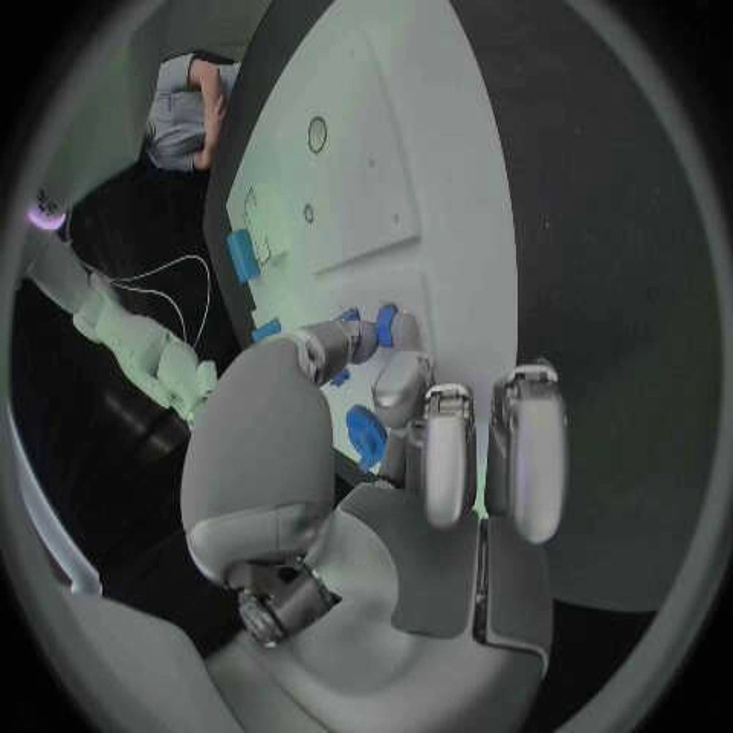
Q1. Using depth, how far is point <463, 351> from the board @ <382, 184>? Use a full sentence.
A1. The straight-line distance between point <463, 351> and the board @ <382, 184> is 4 inches.

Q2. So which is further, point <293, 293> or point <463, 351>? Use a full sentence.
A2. Looking at point <293, 293> and point <463, 351>, the one further back is point <293, 293>.

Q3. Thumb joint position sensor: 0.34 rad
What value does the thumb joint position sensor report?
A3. The thumb joint position sensor reports 0.34 rad.

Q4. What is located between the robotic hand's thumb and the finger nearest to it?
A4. A small blue object is between the thumb and the nearest finger.

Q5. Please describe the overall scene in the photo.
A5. A grey robotic hand with several fingers reaches towards a pale board that holds some blue pieces. Behind it, on a dark background, there is a light-coloured jointed device with a glowing purple ring and a thin white cable. A person in a light short-sleeved top is partly visible near the upper left.

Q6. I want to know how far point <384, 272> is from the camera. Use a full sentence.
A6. Point <384, 272> appears at a camera distance of 5 inches.

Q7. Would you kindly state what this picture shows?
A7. The picture shows a wrist-camera view of a grey robotic hand holding or touching a small blue piece over a pale surface with other blue pieces on it.

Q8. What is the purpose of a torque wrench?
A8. A torque wrench is used to tighten a fastener to a specified torque.

